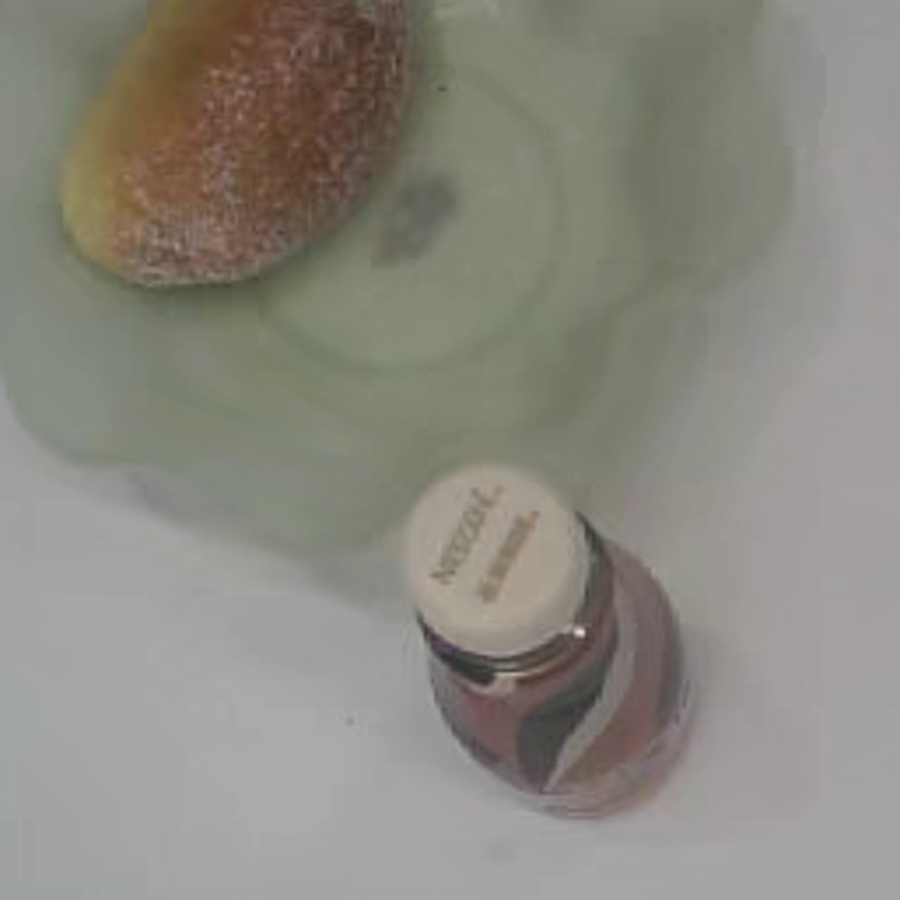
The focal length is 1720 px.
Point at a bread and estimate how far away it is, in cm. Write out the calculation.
Position in the image: (239, 124)
Opposite edges: (92, 105), (404, 105)
Apparent size = 404 - 92 = 312 px
True size: about 8.0 cm
Depth = focal length * true size / apparent size = 1720 * 8.0 / 312 = 44.1 cm
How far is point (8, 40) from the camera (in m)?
0.445
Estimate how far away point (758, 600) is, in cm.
45.5
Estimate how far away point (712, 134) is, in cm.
44.1
